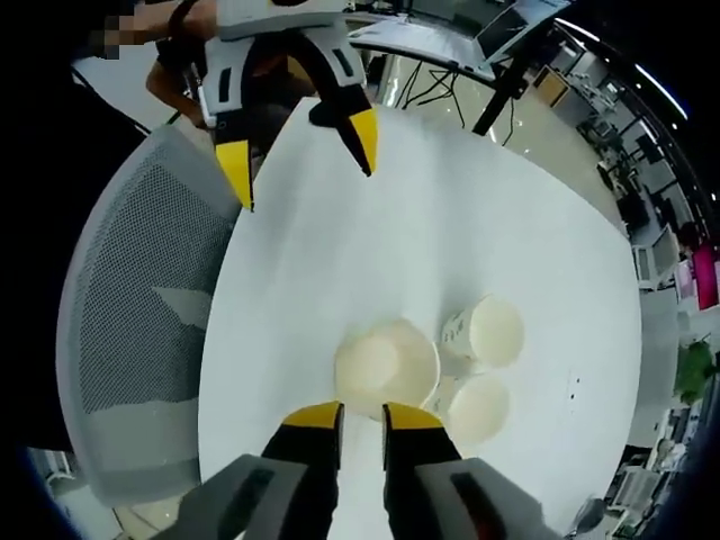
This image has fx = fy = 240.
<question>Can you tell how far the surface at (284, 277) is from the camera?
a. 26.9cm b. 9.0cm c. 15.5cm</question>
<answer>a. 26.9cm</answer>
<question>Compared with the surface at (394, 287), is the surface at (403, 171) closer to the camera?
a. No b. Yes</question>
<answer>a. No</answer>
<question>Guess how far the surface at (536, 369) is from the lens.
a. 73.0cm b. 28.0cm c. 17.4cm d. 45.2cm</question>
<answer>b. 28.0cm</answer>
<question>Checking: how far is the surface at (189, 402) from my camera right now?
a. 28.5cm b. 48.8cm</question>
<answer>a. 28.5cm</answer>
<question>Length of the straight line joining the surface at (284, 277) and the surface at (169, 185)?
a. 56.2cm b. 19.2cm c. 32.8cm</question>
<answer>b. 19.2cm</answer>
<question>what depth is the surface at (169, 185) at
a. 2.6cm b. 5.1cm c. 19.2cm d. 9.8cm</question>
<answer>c. 19.2cm</answer>
